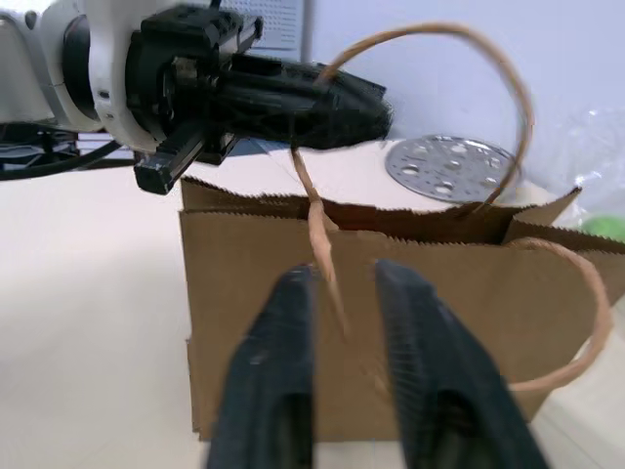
<question>The spot at <104, 415> or the spot at <145, 88>: which one is nearer the camera? Answer in a sentence.</question>
<answer>The spot at <145, 88> is closest.</answer>
<question>How much greater is the camera distance to the spot at <605, 395> than to the spot at <29, 61>? Answer in a sentence.</question>
<answer>That's about 15.2 cm.</answer>
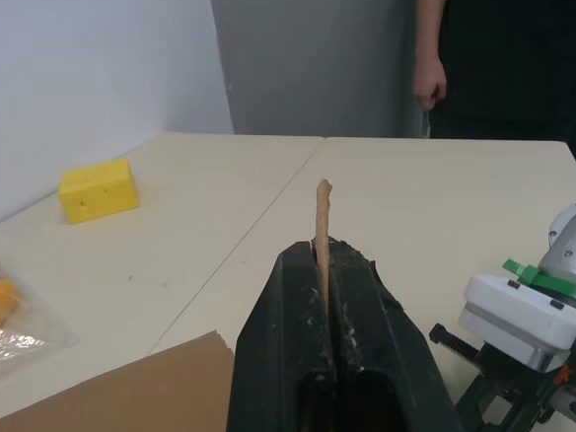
<question>The spot at <545, 359> or the spot at <336, 324>: which one is nearer the camera? Answer in a sentence.</question>
<answer>The spot at <336, 324> is closest.</answer>
<question>How much greater is the camera distance to the spot at <510, 423> than to the spot at <364, 331>? Answer in a sentence.</question>
<answer>That's about 12.7 cm.</answer>
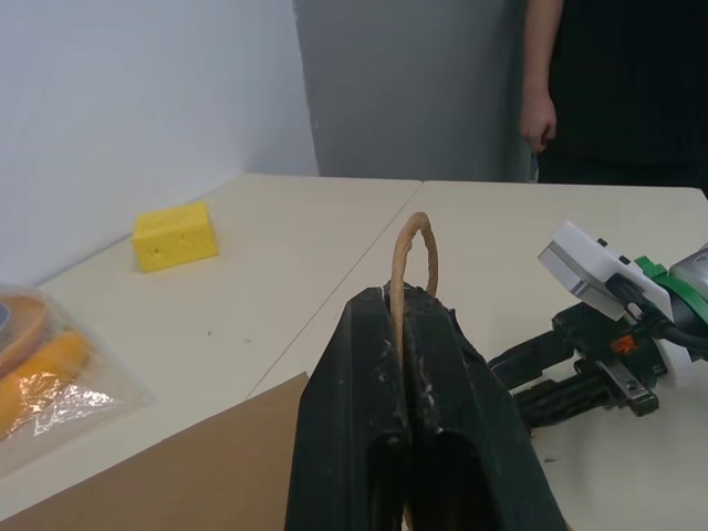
<question>The spot at <378, 320> or the spot at <111, 393>: which one is nearer the camera? Answer in a sentence.</question>
<answer>The spot at <378, 320> is closest.</answer>
<question>How much greater is the camera distance to the spot at <205, 350> than to the spot at <591, 245>? Answer in a sentence.</question>
<answer>That's about 23.1 cm.</answer>
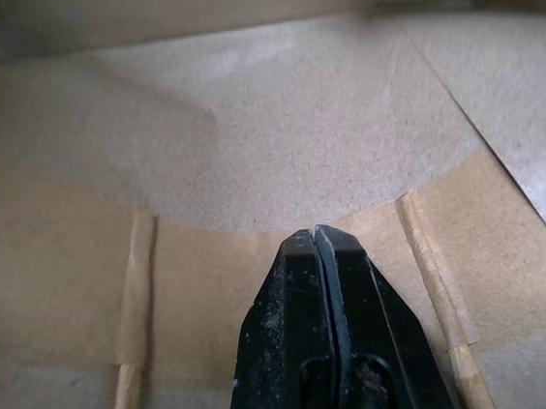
<question>The spot at <448, 125> or the spot at <227, 44>: which one is nearer the camera? Answer in a sentence.</question>
<answer>The spot at <448, 125> is closest.</answer>
<question>How much greater is the camera distance to the spot at <430, 82> than to the spot at <208, 277>? Answer in a sentence.</question>
<answer>That's about 4.0 cm.</answer>
